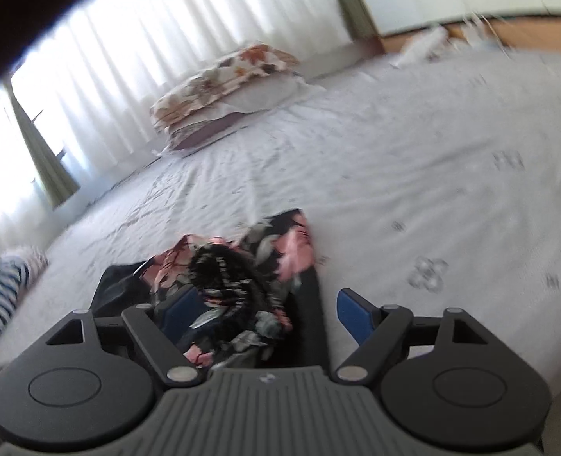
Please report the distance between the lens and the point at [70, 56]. 48.7 in.
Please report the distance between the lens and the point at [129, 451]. 1.3 in.
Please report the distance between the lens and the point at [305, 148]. 23.8 in.
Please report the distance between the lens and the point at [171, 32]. 52.1 in.
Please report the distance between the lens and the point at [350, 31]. 57.5 in.
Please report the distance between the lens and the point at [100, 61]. 51.5 in.
